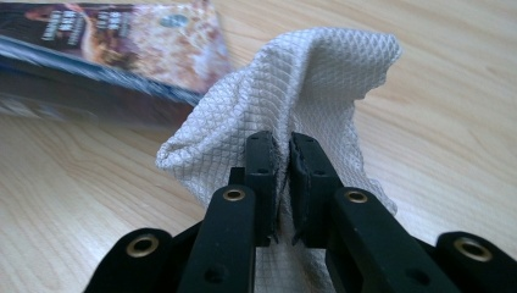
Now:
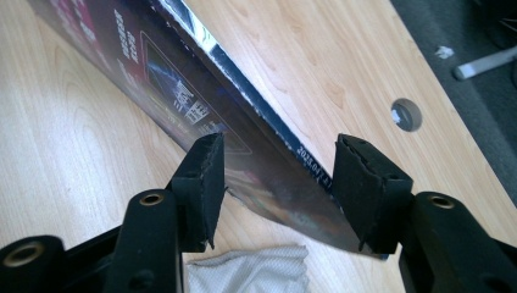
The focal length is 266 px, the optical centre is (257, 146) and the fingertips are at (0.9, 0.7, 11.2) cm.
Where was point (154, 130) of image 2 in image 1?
[68, 139]
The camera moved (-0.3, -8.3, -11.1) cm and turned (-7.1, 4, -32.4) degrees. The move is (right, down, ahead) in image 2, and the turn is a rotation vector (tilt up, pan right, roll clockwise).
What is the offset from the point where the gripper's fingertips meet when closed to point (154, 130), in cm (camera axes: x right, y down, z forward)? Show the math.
In image 1: (68, 139)
Lens distortion: small
Without the rotation = (68, 139) rotated by (7.1, -4, 32.4) degrees = (78, -9)
Shift in y = -9 - 130 = -139 px
Pixels from centre = -9 - 146 = -155 px
Depth = (focal length × move down - pixels from centre × move ahead) / shift = (266 × (-8.3) - (-155) × (-11.1)) / (-139) = (-2207.8 - 1720.5) / (-139) = -3928.3 / (-139) = 28.3 cm
Right of the camera = (x - centre x) × depth / focal length = (154 - 257) × 28.3 / 266 = -11.0 cm
Down from the camera = (y - centre y) × depth / focal length = (130 - 146) × 28.3 / 266 = -1.7 cm
From the fingertips = (right, down, depth) - fingertips = (-11.0, -1.7, 28.3) - (0.9, 0.7, 11.2) = (-11.9, -2.4, 17.1) cm
Would closing now pinch that exact spot? no
